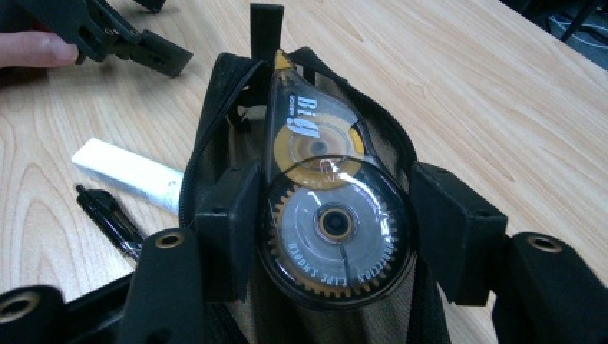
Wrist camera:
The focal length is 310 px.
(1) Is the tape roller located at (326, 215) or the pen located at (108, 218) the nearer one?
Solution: The tape roller
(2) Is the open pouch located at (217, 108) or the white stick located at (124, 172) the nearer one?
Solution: The open pouch
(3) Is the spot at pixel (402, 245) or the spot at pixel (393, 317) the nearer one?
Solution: The spot at pixel (402, 245)
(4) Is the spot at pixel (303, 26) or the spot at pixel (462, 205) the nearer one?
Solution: The spot at pixel (462, 205)
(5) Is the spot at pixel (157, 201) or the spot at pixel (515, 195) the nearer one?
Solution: The spot at pixel (157, 201)
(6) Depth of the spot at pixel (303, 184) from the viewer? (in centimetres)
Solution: About 9.0 centimeters
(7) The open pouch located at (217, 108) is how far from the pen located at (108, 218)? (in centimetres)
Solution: About 9.4 centimeters
